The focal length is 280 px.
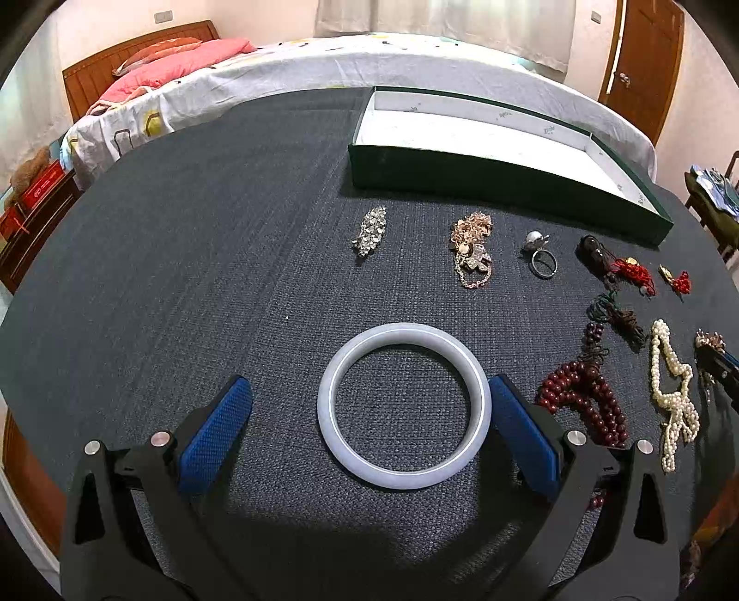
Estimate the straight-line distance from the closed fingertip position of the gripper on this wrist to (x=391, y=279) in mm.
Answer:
49

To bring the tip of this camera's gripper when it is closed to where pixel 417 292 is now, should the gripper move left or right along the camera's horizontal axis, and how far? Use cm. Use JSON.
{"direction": "right", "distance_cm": 2.4}

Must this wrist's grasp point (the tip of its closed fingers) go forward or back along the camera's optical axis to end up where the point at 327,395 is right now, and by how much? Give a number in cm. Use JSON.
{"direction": "back", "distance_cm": 2.7}

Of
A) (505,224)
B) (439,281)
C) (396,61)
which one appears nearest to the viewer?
(439,281)

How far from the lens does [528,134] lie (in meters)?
0.297

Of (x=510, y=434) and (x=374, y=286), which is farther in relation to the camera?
(x=374, y=286)

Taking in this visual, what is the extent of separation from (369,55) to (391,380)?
2.003 feet

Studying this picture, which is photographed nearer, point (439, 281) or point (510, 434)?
point (510, 434)

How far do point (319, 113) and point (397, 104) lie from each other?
10.1 centimetres

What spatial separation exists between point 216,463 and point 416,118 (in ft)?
1.194

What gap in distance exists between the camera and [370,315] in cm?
13.3

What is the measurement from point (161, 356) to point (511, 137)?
1.309 feet

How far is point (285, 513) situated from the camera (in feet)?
0.265

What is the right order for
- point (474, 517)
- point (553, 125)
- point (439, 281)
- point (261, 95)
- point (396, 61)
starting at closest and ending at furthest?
point (474, 517)
point (439, 281)
point (553, 125)
point (396, 61)
point (261, 95)

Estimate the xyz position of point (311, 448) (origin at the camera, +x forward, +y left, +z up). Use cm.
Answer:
(9.8, 2.2, -5.8)

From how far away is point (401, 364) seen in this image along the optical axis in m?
0.119

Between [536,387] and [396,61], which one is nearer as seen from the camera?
[536,387]

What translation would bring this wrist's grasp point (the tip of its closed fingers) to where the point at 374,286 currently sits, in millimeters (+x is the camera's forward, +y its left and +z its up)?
(13, -2, 41)

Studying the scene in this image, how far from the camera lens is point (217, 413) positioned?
79 millimetres

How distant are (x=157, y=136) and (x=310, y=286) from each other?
2.712ft

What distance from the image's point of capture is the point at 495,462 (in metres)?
0.092

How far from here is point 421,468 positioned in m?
0.093

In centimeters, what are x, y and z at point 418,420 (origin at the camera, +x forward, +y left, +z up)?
(10.5, -1.9, -4.8)

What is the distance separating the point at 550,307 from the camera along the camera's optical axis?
13.6 cm

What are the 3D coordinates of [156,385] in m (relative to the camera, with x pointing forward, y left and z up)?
(0.107, 0.105, -0.043)

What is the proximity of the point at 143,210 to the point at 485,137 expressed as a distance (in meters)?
0.366

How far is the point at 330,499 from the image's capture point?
0.086 metres
